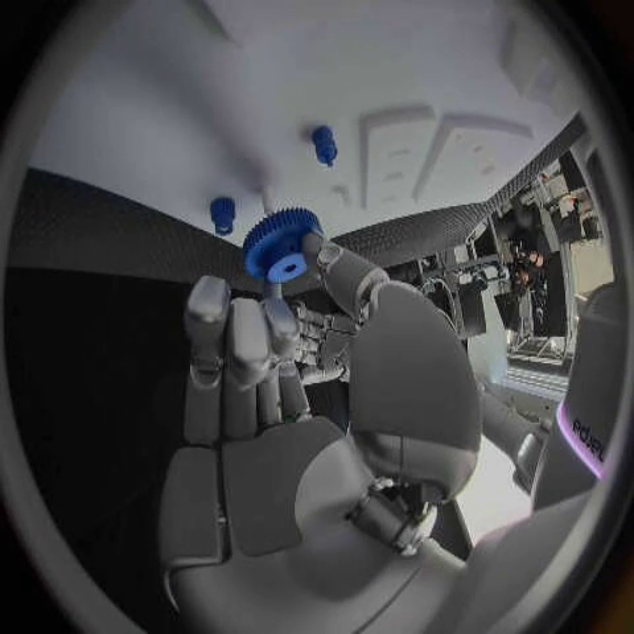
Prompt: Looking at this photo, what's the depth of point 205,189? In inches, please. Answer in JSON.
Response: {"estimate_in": 4.3}

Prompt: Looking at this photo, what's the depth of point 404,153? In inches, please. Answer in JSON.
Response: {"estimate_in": 4.2}

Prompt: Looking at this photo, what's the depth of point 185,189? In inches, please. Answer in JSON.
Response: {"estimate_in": 3.9}

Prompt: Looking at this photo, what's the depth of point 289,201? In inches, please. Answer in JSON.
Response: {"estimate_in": 6.2}

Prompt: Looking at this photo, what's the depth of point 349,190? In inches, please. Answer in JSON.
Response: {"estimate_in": 6.3}

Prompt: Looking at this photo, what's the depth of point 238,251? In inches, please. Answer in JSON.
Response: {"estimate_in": 9.2}

